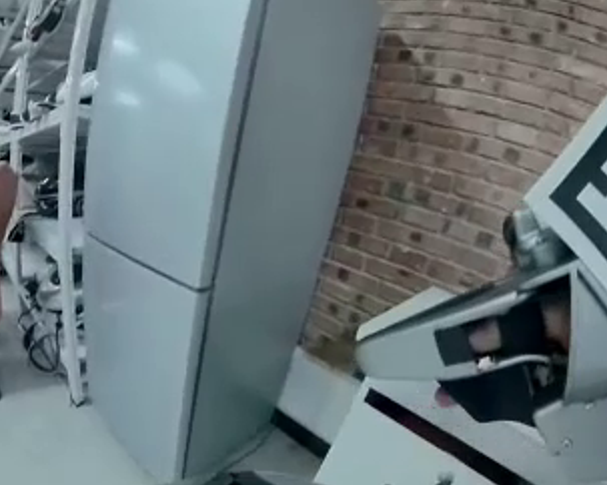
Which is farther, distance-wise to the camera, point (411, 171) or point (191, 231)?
point (411, 171)

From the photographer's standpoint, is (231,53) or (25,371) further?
(25,371)

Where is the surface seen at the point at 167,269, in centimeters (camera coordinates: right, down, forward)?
(-25.9, 4.4, 54.4)

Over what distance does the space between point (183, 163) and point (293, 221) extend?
314mm

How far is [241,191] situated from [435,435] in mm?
502

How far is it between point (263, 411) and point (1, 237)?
3.975ft

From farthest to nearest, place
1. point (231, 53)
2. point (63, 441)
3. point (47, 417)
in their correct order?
1. point (47, 417)
2. point (63, 441)
3. point (231, 53)

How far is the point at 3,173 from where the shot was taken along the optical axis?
0.685 metres

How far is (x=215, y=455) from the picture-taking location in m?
0.768

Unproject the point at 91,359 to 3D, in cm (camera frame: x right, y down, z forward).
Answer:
(-69.2, 36.1, 78.0)

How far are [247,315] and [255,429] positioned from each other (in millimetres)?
613

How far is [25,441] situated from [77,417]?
0.700 feet

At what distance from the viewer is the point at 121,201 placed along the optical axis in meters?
0.620

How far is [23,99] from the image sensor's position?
3.661 feet

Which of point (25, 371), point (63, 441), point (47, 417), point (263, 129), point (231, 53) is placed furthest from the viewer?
point (25, 371)

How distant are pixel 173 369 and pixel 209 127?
47.7 cm

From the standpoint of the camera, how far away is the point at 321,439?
1.001m

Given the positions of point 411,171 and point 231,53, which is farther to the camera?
point 411,171

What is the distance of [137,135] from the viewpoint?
0.586 metres

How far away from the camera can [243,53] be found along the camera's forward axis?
18.40 inches

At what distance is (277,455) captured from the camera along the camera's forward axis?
92.6cm

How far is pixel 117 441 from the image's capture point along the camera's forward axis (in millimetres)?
741

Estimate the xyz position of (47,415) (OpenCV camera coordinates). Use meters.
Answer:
(-0.913, 0.589, 0.712)
